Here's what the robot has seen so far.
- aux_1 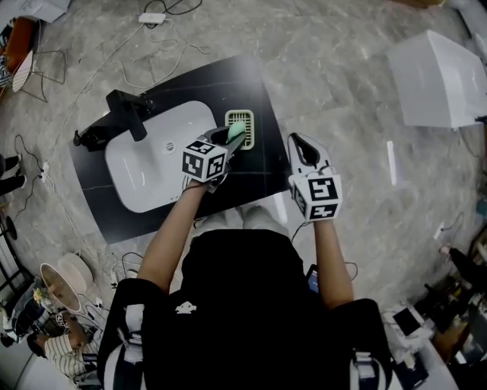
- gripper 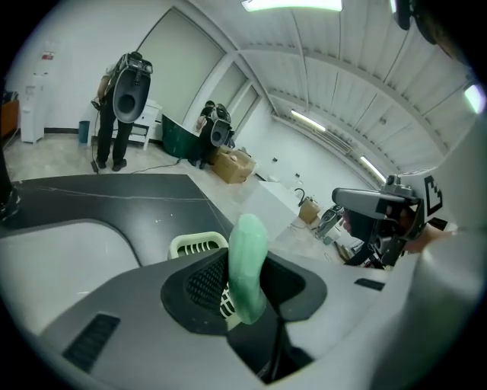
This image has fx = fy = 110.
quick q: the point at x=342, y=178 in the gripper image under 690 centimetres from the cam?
Yes
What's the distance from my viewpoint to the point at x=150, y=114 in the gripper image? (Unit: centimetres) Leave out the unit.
128
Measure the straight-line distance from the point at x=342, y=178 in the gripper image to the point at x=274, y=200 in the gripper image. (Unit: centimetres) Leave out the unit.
366
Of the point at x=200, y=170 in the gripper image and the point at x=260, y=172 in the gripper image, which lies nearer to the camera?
point at x=200, y=170 in the gripper image
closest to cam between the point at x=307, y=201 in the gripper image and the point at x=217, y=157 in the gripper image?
point at x=217, y=157 in the gripper image
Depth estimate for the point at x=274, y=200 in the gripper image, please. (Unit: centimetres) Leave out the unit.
157
